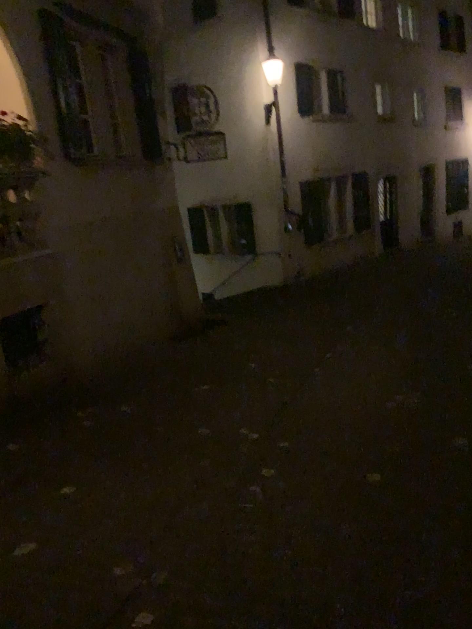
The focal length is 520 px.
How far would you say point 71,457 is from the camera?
396 cm

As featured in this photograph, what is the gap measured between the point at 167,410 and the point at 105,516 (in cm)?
185

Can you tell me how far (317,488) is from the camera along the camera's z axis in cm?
325

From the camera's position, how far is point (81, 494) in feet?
11.1

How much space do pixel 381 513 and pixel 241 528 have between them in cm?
77

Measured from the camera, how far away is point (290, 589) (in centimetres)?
233

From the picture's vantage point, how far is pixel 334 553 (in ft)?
8.41

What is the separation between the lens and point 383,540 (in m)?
2.62

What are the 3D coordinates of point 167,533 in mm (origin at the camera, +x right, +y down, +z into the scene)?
(-374, 1247, 2895)

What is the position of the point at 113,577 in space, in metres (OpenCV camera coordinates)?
(-0.59, 1.31, 2.54)

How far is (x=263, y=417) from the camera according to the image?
4.62 meters

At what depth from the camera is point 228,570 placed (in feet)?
8.23

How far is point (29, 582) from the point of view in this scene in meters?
2.52

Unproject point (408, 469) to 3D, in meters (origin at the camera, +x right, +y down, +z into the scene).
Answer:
(1.12, 1.05, 3.39)

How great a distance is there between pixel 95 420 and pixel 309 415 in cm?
191
